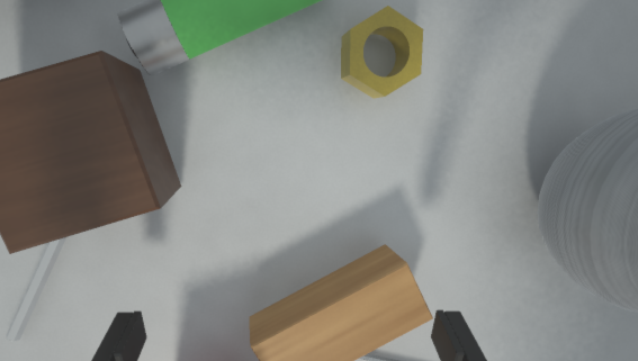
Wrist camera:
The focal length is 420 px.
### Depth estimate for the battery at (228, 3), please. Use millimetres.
131 millimetres or so.

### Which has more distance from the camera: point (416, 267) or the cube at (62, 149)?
point (416, 267)

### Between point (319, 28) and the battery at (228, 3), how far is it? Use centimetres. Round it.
Estimated: 4 centimetres.

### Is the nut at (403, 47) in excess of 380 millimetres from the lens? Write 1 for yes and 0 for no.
0

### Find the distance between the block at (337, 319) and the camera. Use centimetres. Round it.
Maybe 15 centimetres.

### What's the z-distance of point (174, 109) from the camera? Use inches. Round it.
I'd estimate 6 inches.

